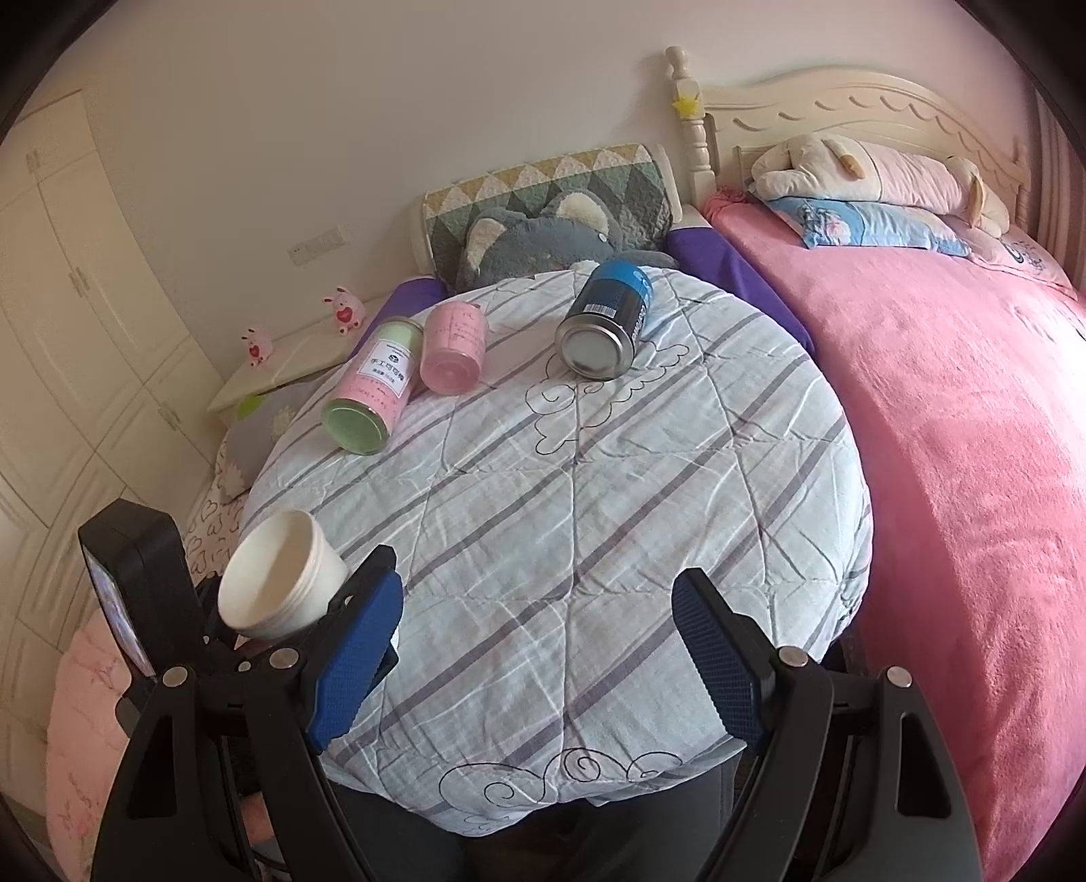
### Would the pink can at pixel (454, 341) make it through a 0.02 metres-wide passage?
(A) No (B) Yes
A

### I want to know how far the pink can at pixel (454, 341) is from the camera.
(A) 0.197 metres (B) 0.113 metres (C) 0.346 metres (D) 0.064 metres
C

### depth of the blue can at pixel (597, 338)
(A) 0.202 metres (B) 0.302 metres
B

